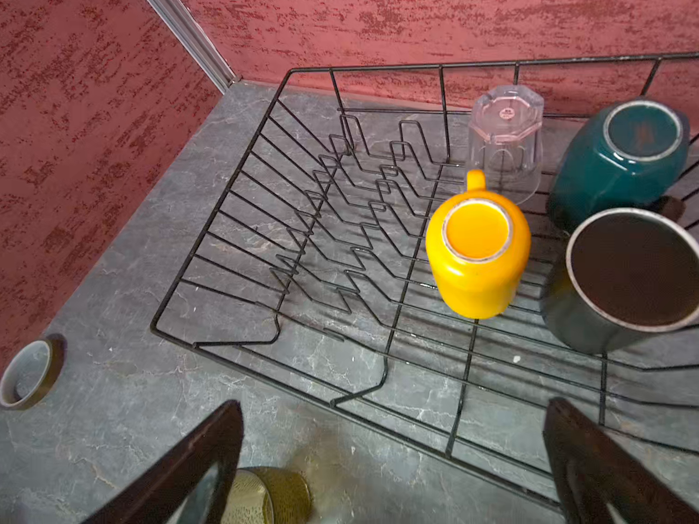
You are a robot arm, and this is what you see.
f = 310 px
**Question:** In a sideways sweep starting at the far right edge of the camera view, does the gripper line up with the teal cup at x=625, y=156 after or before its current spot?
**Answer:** before

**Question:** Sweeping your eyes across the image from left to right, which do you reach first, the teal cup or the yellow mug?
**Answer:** the yellow mug

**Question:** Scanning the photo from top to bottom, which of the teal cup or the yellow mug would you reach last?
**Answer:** the yellow mug

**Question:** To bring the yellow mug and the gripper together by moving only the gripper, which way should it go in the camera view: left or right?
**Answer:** right

